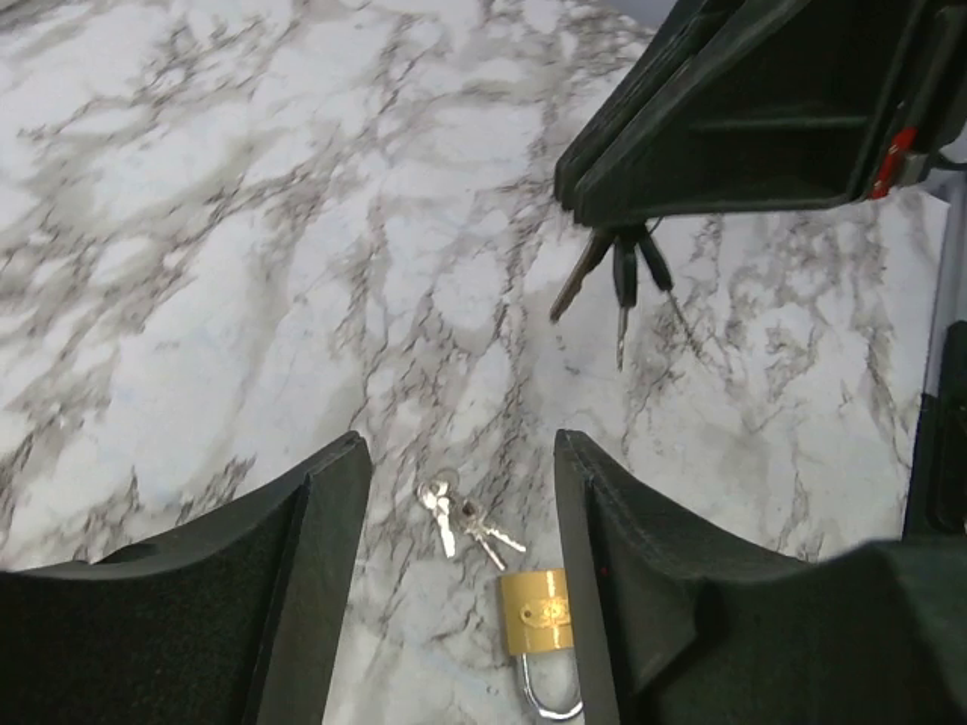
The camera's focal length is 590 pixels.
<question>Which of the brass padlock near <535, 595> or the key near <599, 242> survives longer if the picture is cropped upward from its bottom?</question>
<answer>the key</answer>
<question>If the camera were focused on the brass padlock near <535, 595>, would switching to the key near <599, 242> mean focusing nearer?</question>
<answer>yes</answer>
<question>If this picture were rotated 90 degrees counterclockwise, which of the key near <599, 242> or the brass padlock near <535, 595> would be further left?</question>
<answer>the key</answer>
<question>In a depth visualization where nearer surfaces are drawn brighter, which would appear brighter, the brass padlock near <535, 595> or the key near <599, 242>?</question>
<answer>the key</answer>
